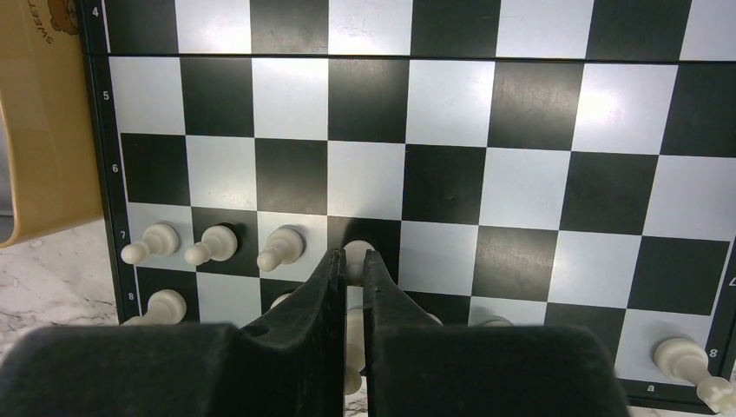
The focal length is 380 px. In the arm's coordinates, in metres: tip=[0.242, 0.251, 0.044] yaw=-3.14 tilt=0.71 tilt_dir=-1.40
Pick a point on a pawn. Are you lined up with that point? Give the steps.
Pawn: at (215, 248)
Spot straight below the gripper: (362, 249)
Gap right in the picture ~ -0.063 m
Gap up in the picture ~ 0.001 m
Picture right, in the arm's axes = (cos(yaw), sin(yaw)) = (cos(-3.14), sin(-3.14)) = (-1.000, -0.002)
Picture up, in the arm's axes = (-sin(yaw), cos(yaw)) = (0.002, -1.000)
Move = gap right * picture right + gap up * picture up = -0.063 * (-1.000, -0.002) + 0.001 * (0.002, -1.000) = (0.063, -0.001) m
Target = tip + move = (0.242, 0.251) + (0.063, -0.001) = (0.305, 0.250) m
Length of the move = sqrt(0.063**2 + (-0.001)**2) = 0.063 m
Lined up (within 0.02 m)? 0.063 >= 0.02, so no
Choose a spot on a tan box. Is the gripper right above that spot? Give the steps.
Tan box: at (49, 187)
Spot straight below the gripper: (362, 249)
Gap right in the picture ~ -0.124 m
Gap up in the picture ~ 0.029 m
Picture right, in the arm's axes = (cos(yaw), sin(yaw)) = (cos(-3.14), sin(-3.14)) = (-1.000, -0.002)
Picture up, in the arm's axes = (-sin(yaw), cos(yaw)) = (0.002, -1.000)
Move = gap right * picture right + gap up * picture up = -0.124 * (-1.000, -0.002) + 0.029 * (0.002, -1.000) = (0.124, -0.029) m
Target = tip + move = (0.242, 0.251) + (0.124, -0.029) = (0.366, 0.222) m
Length of the move = sqrt(0.124**2 + (-0.029)**2) = 0.127 m
Lined up (within 0.02 m)? 0.127 >= 0.02, so no
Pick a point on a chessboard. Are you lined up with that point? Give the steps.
Chessboard: at (494, 135)
Spot straight below the gripper: (362, 249)
Gap right in the picture ~ 0.052 m
Gap up in the picture ~ 0.048 m
Picture right, in the arm's axes = (cos(yaw), sin(yaw)) = (cos(-3.14), sin(-3.14)) = (-1.000, -0.002)
Picture up, in the arm's axes = (-sin(yaw), cos(yaw)) = (0.002, -1.000)
Move = gap right * picture right + gap up * picture up = 0.052 * (-1.000, -0.002) + 0.048 * (0.002, -1.000) = (-0.052, -0.048) m
Target = tip + move = (0.242, 0.251) + (-0.052, -0.048) = (0.190, 0.203) m
Length of the move = sqrt((-0.052)**2 + (-0.048)**2) = 0.071 m
Lined up (within 0.02 m)? 0.071 >= 0.02, so no
